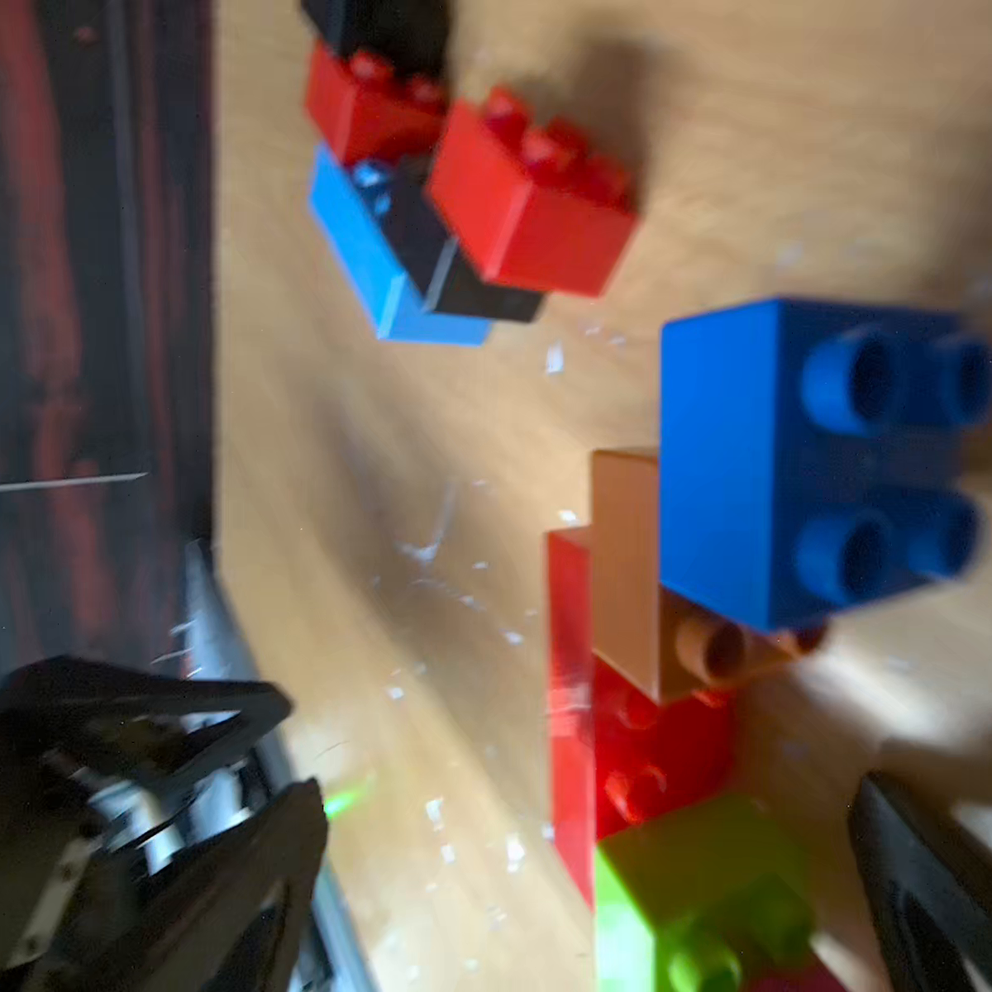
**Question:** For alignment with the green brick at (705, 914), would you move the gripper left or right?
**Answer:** right

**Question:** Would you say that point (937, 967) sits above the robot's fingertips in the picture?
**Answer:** no

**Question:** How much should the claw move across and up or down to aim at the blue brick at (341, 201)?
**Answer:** left: 6.3 cm; up: 8.6 cm

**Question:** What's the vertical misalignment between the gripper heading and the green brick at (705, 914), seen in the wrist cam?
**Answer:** down: 0.8 cm

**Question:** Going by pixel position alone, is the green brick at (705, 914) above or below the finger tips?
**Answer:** below

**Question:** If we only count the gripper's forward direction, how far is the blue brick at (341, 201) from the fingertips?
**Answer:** 10.3 cm

